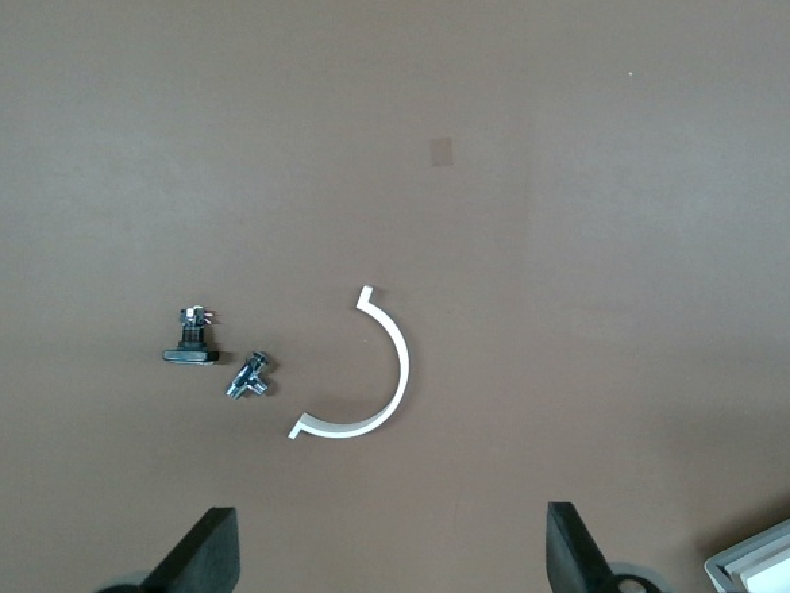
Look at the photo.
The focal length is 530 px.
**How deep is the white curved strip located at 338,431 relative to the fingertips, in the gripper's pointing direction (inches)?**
16.8 in

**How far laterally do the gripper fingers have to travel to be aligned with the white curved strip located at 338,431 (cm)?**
Left: 9.3 cm

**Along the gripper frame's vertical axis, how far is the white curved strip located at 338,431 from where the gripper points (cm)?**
Down: 10.4 cm

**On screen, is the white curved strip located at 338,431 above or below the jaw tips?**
Above

